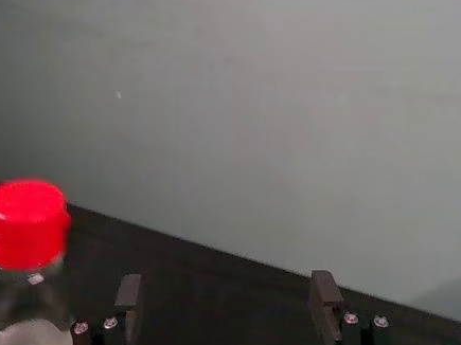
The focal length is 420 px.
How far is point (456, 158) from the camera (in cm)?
61.3
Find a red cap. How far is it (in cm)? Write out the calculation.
Location: (24, 216)
Edge pixels: (25, 180), (25, 269)
Size in the image = 269 − 180 = 89 px
Physical size ≈ 3.4 cm
Distance = focal length × physical size ÷ size in the image = 420 × 3.4 ÷ 89 = 16.0 cm
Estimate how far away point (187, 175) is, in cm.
76.3
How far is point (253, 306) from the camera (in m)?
0.360
